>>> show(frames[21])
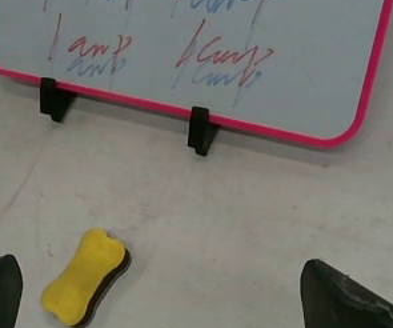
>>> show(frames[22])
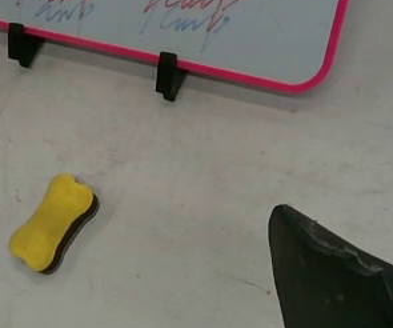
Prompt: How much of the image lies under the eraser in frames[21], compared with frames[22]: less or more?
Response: less

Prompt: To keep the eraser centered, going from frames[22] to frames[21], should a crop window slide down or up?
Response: down

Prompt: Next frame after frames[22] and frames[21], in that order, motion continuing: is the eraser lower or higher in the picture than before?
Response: lower

